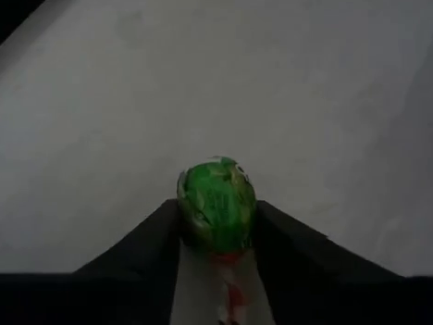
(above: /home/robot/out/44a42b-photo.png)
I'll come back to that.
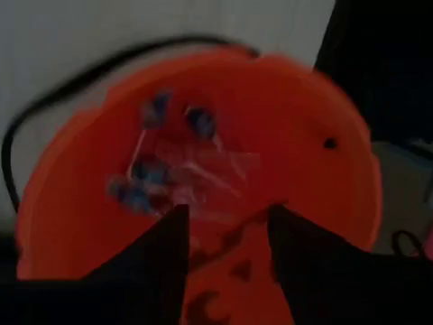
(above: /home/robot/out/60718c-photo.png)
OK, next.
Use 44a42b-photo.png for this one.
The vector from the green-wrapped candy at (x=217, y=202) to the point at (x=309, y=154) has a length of 2 inches.
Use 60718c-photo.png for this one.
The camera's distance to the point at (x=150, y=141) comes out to 9 inches.
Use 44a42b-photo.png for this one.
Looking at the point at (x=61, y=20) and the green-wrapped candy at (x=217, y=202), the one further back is the point at (x=61, y=20).
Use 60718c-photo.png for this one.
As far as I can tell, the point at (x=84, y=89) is 9 inches from the camera.
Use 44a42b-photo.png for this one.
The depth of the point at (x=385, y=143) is 5 inches.
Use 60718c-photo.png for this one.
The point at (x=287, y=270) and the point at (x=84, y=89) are 8 inches apart.
